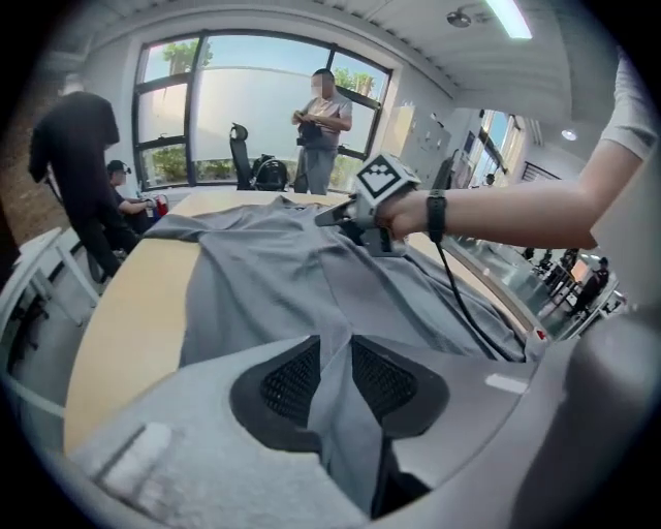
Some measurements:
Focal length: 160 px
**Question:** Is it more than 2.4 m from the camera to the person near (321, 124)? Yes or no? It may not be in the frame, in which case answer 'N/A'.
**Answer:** No

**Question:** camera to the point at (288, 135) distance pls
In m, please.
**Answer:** 1.72 m

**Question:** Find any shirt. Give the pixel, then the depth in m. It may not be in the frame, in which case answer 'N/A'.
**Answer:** (269, 279), 0.24 m

